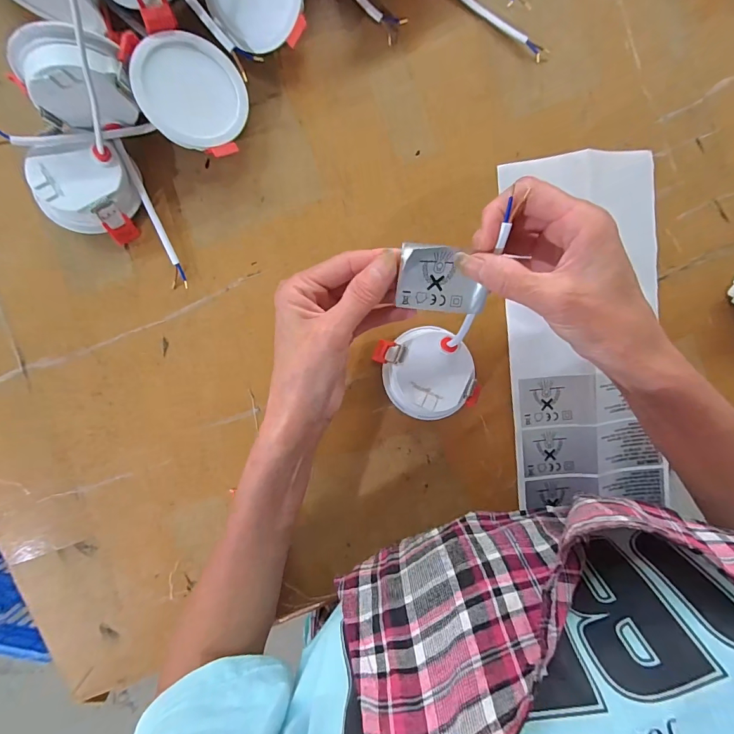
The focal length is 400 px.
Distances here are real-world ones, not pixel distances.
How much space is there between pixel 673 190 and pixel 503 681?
36.3 cm

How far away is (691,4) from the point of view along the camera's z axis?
0.31m

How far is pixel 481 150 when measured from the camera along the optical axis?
30.8cm

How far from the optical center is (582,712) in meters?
0.16

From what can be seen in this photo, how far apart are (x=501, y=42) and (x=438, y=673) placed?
1.342 ft

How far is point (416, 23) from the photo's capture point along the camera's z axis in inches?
11.75

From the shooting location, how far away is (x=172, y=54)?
10.39 inches

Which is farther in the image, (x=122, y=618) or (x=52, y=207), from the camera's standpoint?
(x=122, y=618)

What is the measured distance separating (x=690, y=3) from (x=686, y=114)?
83 mm

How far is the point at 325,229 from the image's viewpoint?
12.28 inches

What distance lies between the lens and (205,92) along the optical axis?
0.28m

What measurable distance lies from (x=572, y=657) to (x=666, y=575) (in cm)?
6.0

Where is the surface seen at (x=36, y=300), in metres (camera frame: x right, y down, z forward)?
(-0.259, -0.052, 0.310)

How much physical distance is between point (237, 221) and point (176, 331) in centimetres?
10.0

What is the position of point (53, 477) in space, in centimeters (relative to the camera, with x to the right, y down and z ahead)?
(-25.3, 8.9, 31.9)

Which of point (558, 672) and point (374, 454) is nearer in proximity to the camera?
point (558, 672)

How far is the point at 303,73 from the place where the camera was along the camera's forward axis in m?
0.30

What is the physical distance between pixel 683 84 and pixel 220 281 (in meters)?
0.40

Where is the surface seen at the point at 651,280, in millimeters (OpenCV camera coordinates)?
(232, -71, 322)

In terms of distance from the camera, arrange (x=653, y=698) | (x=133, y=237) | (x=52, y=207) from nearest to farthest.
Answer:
(x=653, y=698) < (x=52, y=207) < (x=133, y=237)

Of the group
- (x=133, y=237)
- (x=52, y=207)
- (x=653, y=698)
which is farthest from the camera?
(x=133, y=237)

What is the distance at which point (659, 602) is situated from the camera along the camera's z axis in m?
0.18

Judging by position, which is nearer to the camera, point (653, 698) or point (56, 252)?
point (653, 698)
